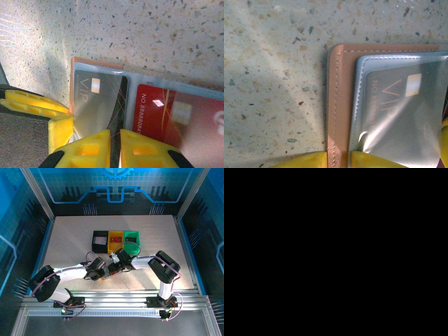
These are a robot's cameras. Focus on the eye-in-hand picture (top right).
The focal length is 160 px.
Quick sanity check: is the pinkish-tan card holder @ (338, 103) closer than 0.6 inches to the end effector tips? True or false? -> False.
